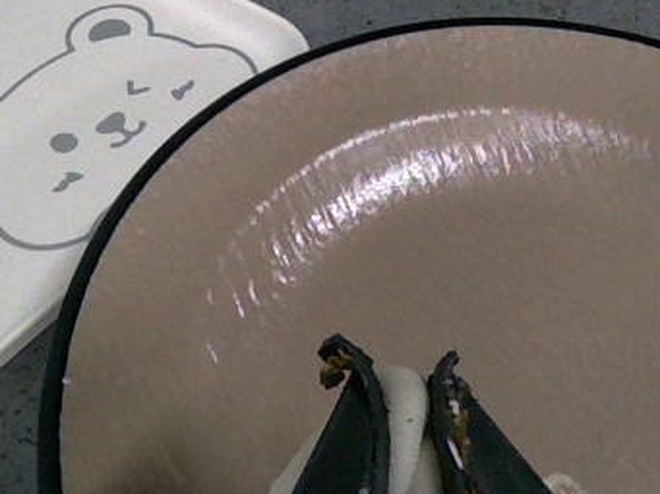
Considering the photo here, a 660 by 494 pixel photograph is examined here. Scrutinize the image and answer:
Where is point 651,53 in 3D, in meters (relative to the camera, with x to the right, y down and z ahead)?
(0.090, -0.054, 0.215)

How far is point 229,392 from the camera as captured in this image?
0.594 ft

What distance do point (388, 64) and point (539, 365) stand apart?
0.091m

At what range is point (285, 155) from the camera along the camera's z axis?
0.680 ft

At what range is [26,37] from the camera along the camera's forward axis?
0.315 meters

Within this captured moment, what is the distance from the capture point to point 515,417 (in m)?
0.182

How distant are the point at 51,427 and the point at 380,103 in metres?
0.122

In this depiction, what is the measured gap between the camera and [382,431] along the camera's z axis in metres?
0.085

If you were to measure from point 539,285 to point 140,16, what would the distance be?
20.3cm

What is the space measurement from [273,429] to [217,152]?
2.80 inches

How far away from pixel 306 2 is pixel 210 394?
0.625 feet

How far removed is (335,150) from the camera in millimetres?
213

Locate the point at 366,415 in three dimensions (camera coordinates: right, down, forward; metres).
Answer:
(0.004, 0.019, 0.088)

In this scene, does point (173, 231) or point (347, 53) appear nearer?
point (173, 231)

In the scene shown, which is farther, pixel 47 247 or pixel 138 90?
pixel 138 90

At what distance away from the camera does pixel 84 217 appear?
24.8cm

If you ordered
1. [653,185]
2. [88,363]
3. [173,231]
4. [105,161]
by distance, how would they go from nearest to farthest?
[88,363], [173,231], [653,185], [105,161]

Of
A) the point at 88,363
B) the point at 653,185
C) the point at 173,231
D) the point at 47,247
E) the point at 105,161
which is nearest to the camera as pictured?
the point at 88,363

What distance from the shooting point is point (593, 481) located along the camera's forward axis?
0.173 metres

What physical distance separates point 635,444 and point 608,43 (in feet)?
0.361

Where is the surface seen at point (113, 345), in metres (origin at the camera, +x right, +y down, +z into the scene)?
(-0.047, 0.021, 0.168)

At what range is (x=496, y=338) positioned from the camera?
0.195 m

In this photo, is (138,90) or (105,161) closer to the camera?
(105,161)
